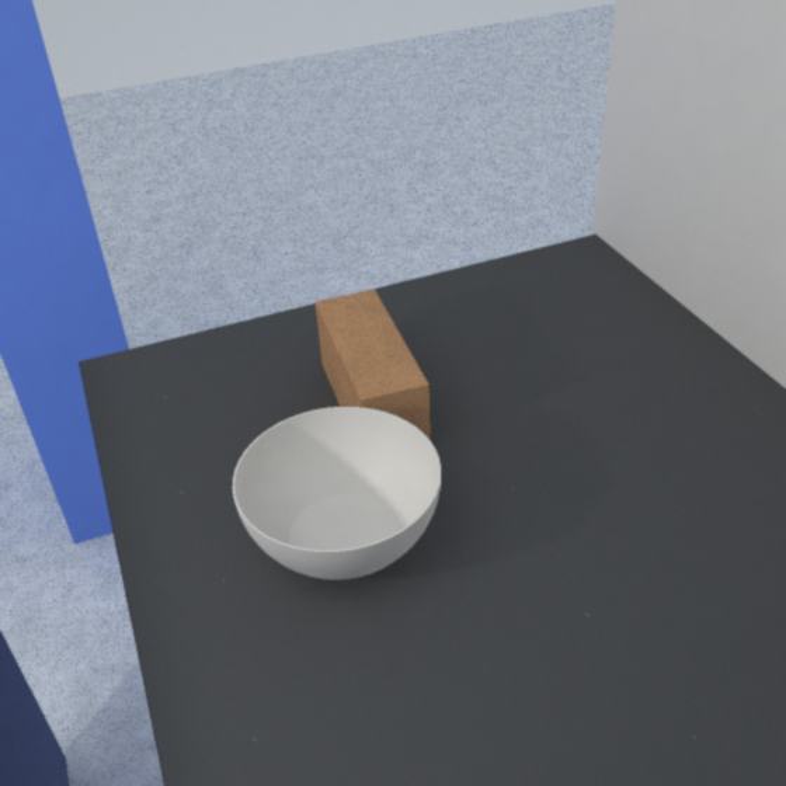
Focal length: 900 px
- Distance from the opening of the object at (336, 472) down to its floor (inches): 3.8 inches
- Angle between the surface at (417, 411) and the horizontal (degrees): 90°
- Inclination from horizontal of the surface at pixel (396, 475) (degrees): 55°
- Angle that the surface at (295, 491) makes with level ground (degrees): 50°
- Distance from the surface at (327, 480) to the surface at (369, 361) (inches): 6.1 inches
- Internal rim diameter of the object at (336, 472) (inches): 8.6 inches
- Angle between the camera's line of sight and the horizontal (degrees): 38°
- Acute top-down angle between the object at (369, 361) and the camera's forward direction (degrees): 15°
